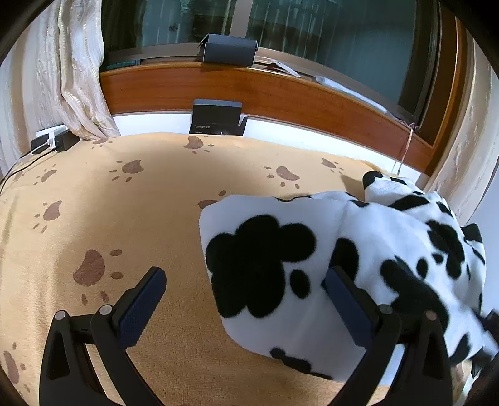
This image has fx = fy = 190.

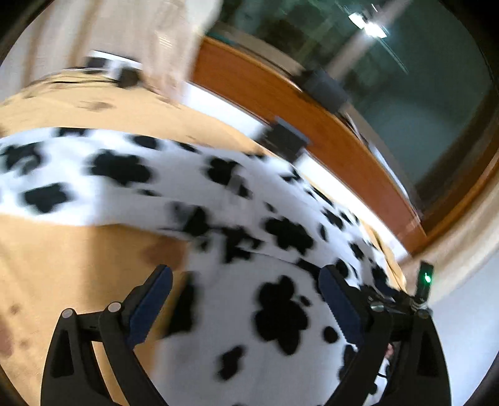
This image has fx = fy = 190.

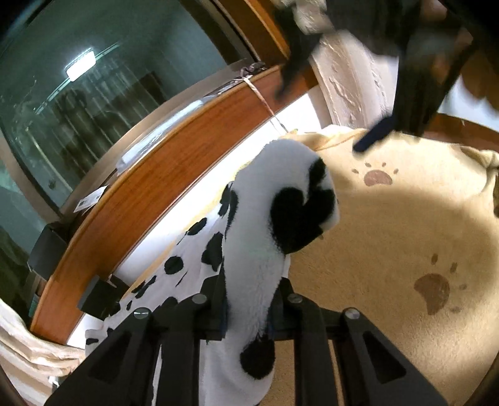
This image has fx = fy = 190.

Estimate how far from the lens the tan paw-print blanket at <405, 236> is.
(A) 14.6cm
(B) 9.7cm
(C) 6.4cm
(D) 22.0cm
(A)
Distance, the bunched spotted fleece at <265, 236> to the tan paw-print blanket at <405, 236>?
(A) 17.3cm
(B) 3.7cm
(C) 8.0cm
(A)
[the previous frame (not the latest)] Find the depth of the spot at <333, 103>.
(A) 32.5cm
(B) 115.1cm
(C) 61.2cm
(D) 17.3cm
(A)
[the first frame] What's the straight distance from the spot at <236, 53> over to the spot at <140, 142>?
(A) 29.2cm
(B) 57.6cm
(A)
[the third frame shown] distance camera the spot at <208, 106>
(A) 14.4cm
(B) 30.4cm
(B)
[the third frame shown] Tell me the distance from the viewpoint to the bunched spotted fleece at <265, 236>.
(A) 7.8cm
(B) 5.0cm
(A)
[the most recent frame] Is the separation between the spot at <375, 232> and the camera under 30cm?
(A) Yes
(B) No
(A)
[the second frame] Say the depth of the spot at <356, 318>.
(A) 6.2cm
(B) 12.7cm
(A)
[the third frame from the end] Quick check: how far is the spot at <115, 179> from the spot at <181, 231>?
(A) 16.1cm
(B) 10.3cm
(A)
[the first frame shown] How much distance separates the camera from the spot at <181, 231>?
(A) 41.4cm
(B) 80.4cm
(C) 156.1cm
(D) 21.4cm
(D)
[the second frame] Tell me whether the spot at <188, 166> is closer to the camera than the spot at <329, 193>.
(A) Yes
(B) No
(A)
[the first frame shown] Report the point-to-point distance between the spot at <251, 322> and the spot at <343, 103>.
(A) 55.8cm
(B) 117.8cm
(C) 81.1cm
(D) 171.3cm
(A)
